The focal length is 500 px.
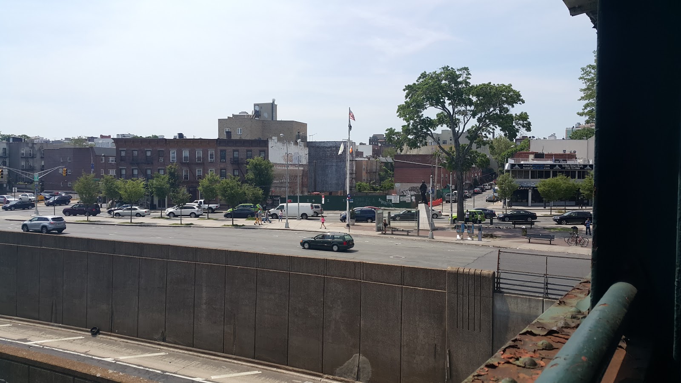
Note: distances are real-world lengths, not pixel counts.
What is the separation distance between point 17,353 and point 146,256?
18.2 meters

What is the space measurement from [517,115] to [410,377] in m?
33.7

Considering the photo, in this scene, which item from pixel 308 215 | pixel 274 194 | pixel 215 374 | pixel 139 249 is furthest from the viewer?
pixel 274 194

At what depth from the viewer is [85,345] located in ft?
77.9

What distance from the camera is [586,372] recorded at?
1461mm

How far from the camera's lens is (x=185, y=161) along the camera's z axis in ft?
236

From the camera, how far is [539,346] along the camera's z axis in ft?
8.21

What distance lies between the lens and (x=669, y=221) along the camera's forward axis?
7.63 ft

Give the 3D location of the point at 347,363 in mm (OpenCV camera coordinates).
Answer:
(268, 6547, 19000)

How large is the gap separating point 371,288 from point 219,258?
7.80 m

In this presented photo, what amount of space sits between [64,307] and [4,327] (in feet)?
11.6

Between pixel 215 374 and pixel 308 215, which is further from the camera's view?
pixel 308 215

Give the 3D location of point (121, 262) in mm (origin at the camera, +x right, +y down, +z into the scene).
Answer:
(-11224, 3632, 25547)

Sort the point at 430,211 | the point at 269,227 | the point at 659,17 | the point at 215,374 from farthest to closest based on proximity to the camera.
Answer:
the point at 269,227, the point at 430,211, the point at 215,374, the point at 659,17

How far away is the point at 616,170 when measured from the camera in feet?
7.91

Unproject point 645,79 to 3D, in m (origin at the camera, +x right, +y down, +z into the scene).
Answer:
(1.42, -0.52, 2.31)

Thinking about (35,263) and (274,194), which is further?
(274,194)

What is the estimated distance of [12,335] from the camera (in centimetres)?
2555

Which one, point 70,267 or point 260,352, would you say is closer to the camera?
point 260,352

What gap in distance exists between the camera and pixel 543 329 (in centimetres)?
276

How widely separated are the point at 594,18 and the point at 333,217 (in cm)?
5190

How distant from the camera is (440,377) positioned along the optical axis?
1727 cm

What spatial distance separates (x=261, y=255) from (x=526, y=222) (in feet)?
106
